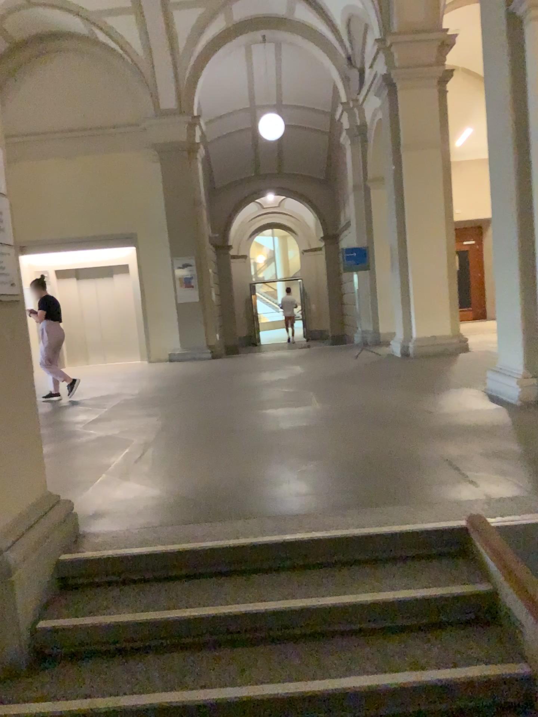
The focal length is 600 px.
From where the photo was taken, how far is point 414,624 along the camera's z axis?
233 cm

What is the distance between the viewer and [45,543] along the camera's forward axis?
252 cm

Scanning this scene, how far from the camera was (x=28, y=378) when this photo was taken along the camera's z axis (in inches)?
107

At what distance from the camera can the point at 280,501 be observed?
10.3 ft

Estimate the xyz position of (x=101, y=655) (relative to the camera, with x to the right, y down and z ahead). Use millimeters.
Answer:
(-658, 1164, 2318)

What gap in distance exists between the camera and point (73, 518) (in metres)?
2.86

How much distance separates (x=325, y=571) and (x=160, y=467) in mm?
1700

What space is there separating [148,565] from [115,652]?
1.22ft

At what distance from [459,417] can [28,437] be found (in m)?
3.27

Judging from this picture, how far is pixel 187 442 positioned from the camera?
180 inches

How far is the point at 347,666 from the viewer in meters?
2.13

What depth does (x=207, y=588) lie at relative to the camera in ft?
8.17

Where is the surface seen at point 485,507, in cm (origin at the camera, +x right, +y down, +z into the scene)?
(101, 71, 280)

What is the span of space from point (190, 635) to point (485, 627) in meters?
1.14

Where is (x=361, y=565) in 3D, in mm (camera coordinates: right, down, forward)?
(395, 906, 2576)

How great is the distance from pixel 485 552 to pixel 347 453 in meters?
1.68

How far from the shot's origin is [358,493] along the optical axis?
10.4ft
